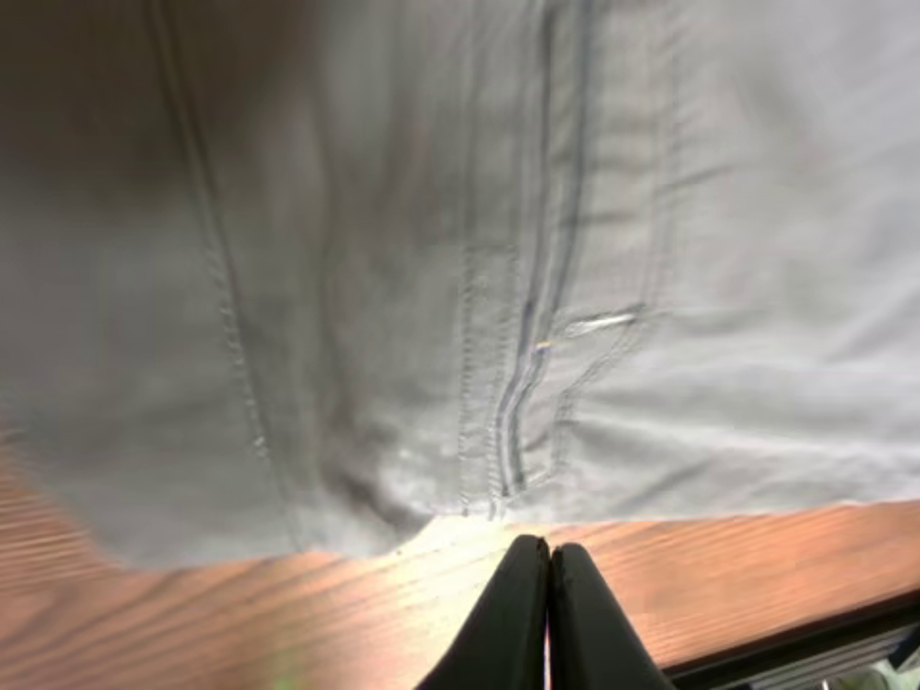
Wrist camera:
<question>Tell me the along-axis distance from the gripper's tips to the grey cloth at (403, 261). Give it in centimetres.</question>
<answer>The grey cloth at (403, 261): 6.6 cm.</answer>
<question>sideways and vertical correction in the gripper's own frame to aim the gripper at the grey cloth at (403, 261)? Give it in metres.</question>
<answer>You'd move 0.033 m to the left and 0.027 m up.</answer>
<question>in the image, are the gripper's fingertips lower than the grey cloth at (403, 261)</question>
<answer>Yes.</answer>
